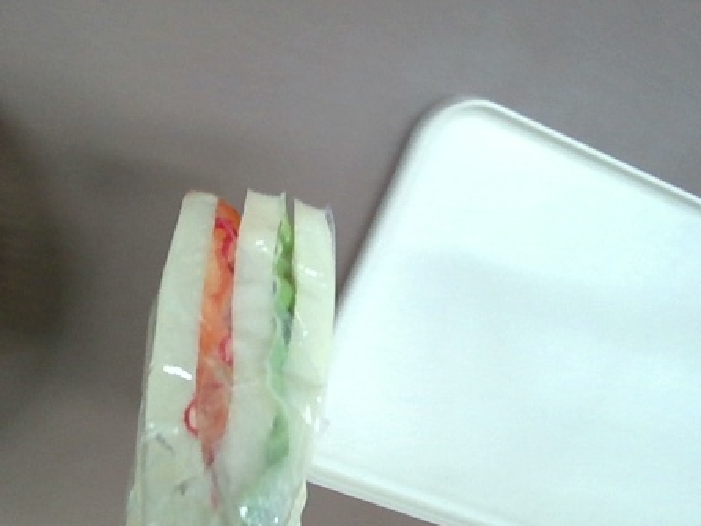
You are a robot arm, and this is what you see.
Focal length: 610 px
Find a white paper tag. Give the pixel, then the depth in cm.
I can't spot any white paper tag.
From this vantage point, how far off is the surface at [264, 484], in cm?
12.5 centimeters
